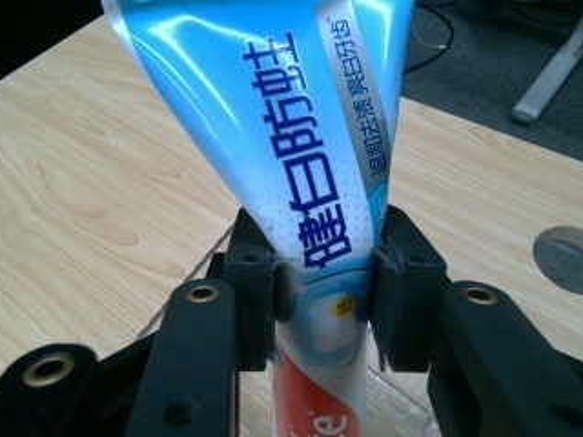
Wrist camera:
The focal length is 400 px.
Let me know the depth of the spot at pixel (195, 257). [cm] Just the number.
27.8
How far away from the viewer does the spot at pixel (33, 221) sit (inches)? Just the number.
12.2
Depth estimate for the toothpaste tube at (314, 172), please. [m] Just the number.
0.083
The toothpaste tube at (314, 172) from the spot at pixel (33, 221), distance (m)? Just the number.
0.309
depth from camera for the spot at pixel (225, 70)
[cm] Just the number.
8.1
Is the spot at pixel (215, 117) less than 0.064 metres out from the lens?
No.
